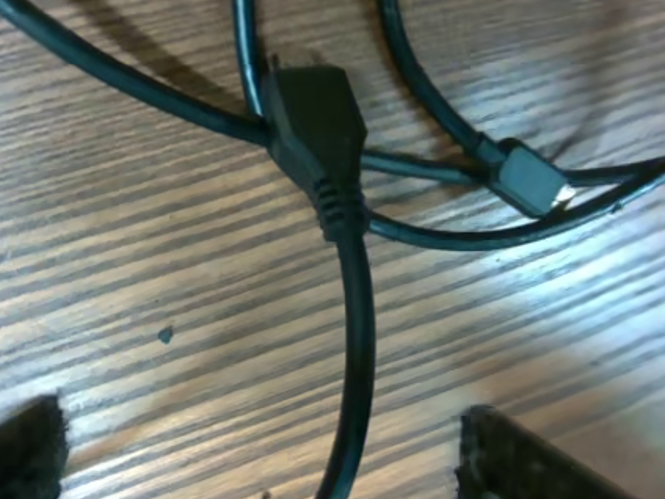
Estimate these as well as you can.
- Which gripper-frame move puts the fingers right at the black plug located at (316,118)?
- right 0.011 metres; up 0.048 metres; forward 0.045 metres
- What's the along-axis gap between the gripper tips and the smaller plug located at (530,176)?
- 0.070 metres
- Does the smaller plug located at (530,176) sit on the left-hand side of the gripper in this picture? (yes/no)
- no
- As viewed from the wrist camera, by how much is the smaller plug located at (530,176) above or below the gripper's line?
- up 0.026 metres
